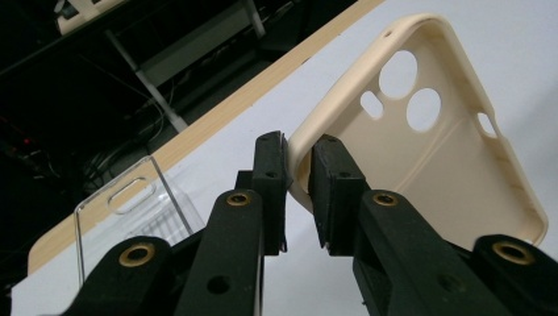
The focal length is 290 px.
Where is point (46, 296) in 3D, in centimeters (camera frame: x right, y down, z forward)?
(-27.3, 16.3, 33.4)

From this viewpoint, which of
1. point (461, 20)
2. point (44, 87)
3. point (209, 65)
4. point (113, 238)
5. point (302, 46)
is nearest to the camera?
point (113, 238)

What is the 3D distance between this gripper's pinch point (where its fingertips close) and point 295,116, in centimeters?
28.9

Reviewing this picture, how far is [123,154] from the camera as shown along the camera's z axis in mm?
1659

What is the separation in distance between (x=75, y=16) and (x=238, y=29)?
2.817 feet

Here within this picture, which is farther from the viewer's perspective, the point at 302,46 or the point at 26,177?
the point at 26,177

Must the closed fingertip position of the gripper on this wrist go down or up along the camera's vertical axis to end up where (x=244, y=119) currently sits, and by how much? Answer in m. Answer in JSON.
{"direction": "up", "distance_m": 0.061}

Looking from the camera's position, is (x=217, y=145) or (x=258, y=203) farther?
(x=217, y=145)

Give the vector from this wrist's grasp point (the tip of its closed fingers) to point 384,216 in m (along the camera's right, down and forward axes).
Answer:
(0.015, 0.012, -0.045)

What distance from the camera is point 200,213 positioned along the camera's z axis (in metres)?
0.337

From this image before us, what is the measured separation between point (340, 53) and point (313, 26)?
0.523m

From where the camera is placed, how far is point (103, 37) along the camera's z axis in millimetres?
1452

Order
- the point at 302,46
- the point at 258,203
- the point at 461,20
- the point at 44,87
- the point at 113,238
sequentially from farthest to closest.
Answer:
the point at 44,87 → the point at 302,46 → the point at 461,20 → the point at 113,238 → the point at 258,203

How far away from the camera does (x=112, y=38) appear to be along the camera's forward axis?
1.309m

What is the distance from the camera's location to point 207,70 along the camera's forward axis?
2021mm

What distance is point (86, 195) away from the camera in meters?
1.493

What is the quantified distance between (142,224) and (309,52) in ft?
1.310

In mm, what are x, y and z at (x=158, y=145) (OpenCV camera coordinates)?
(-673, -71, 1596)

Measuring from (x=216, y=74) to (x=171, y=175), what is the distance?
1.669m

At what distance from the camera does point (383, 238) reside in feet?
0.199

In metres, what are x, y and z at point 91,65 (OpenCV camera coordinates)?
(-0.979, -0.486, 1.481)

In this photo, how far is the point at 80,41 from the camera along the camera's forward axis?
2.798ft

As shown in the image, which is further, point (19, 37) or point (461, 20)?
point (19, 37)

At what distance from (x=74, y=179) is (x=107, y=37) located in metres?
0.787

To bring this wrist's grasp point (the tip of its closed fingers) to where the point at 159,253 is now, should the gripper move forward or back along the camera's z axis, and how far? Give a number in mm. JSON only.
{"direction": "back", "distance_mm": 52}

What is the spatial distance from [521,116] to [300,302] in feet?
0.908

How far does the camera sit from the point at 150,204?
1.235 ft
